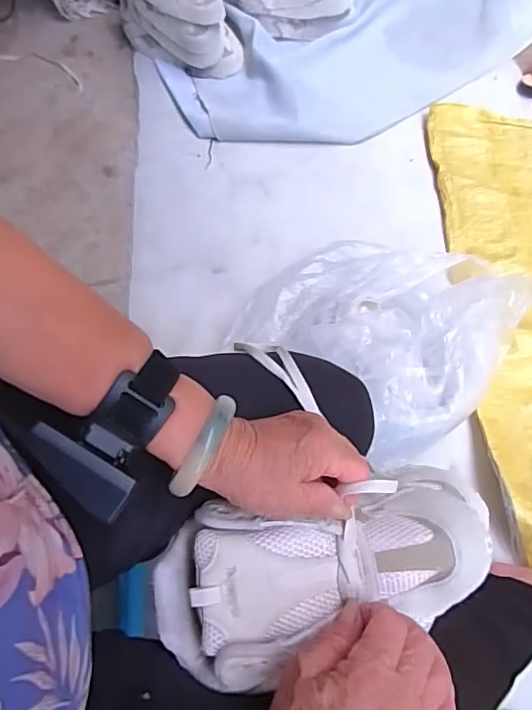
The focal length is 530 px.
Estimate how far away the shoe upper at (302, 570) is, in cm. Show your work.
Opposite edges: (154, 612), (491, 554)
True size ~ 23.0 cm
Size in the image = sqrt((491 - 154)**2 + (612 - 554)**2) = 342 px
Depth = focal length * true size / size in the image = 530 * 23.0 / 342 = 35.6 cm
